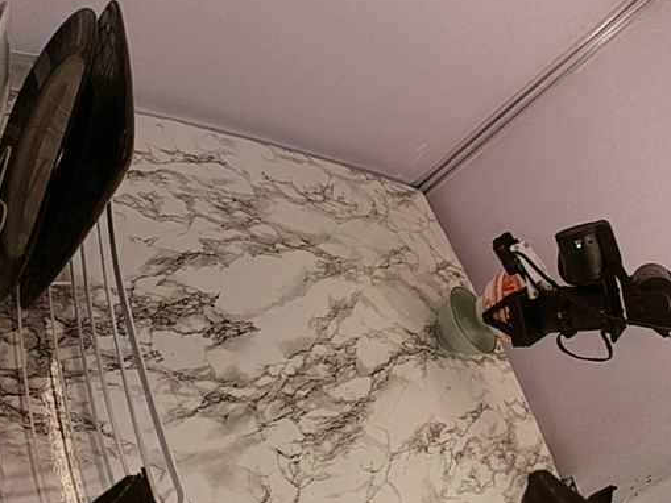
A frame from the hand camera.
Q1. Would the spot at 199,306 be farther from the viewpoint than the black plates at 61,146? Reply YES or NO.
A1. YES

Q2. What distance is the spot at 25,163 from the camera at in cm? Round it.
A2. 30 cm

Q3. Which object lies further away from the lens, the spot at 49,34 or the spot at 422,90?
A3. the spot at 422,90

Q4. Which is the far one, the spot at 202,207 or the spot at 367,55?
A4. the spot at 367,55

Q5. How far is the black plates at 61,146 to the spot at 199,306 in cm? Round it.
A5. 27 cm

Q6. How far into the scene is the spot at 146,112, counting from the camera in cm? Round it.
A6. 56 cm

